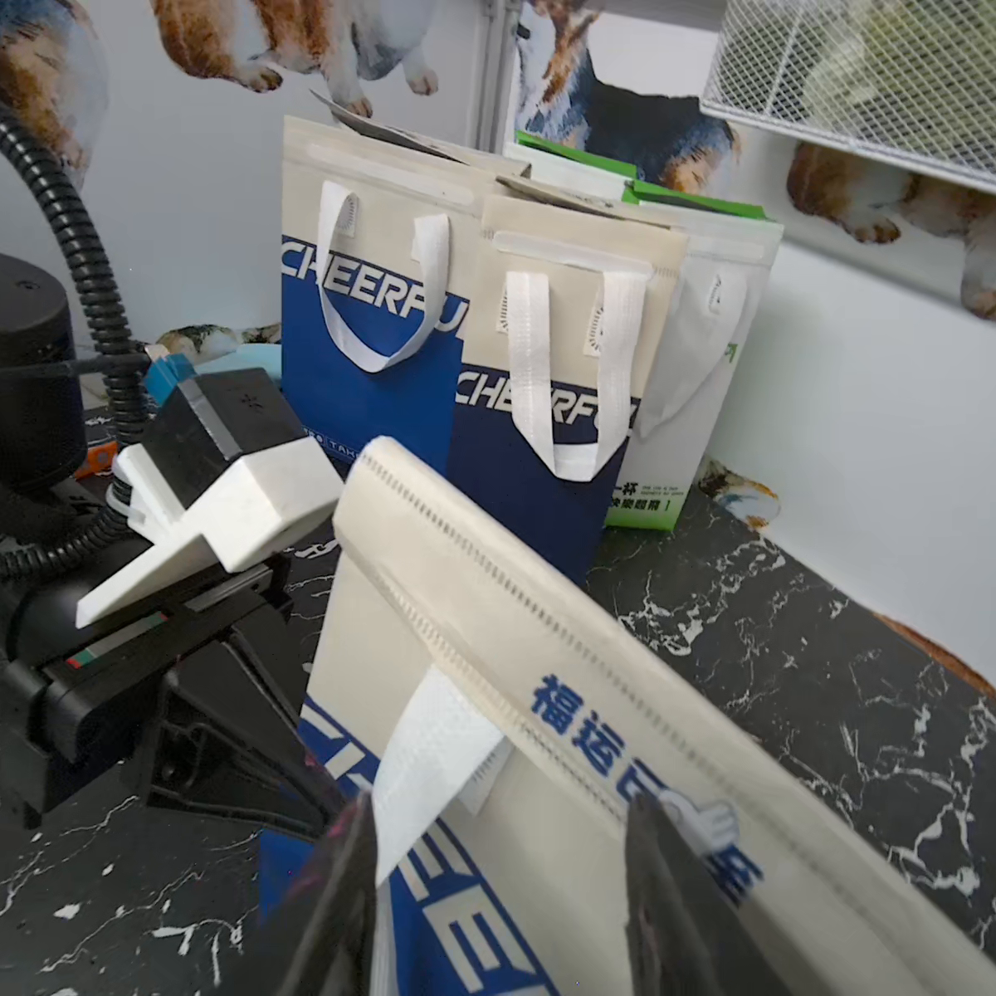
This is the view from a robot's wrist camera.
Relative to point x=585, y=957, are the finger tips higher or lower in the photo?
In the photo, the finger tips appear higher than point x=585, y=957.
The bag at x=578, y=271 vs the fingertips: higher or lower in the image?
The bag at x=578, y=271 is higher in the image.
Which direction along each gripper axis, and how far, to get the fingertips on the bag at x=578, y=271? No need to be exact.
In the tool frame, the offset from the fingertips to the bag at x=578, y=271 is 4 cm to the right, 6 cm up and 28 cm forward.
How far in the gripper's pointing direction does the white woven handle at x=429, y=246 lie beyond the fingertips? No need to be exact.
38 cm from the fingertips.
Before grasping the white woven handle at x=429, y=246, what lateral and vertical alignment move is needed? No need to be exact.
Adjust 6 cm to the left and 6 cm up.
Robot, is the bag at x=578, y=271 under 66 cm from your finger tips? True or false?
true
